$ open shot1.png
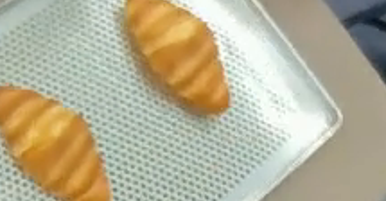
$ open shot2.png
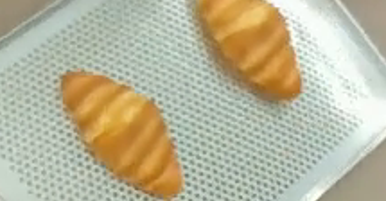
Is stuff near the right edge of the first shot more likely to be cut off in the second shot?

Yes.

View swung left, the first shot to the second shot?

Yes.

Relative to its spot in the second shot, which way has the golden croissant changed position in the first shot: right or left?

Left.

